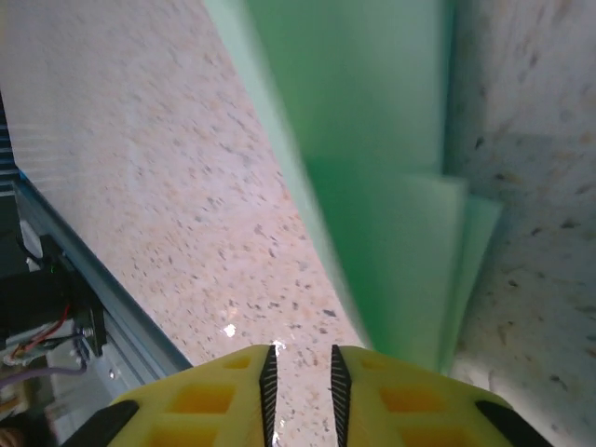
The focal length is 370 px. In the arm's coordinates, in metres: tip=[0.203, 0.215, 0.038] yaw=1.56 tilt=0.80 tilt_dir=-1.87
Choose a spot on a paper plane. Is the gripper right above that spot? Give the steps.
Paper plane: pixel (372, 140)
Spot straight below the gripper: (370, 321)
Gap right in the image ~ 0.000 m
Gap up in the image ~ 0.055 m
Image right, in the arm's axes = (cos(yaw), sin(yaw)) = (cos(1.56), sin(1.56)) = (0.011, 1.000)
Image up, in the arm's axes = (-sin(yaw), cos(yaw)) = (-1.000, 0.011)
Move = gap right * image right + gap up * image up = 0.000 * (0.011, 1.000) + 0.055 * (-1.000, 0.011) = (-0.055, 0.001) m
New position = tip + move = (0.203, 0.215) + (-0.055, 0.001) = (0.148, 0.216) m
Length of the move = sqrt((-0.055)**2 + 0.001**2) = 0.055 m
Lined up (within 0.02 m)? 0.055 >= 0.02, so no
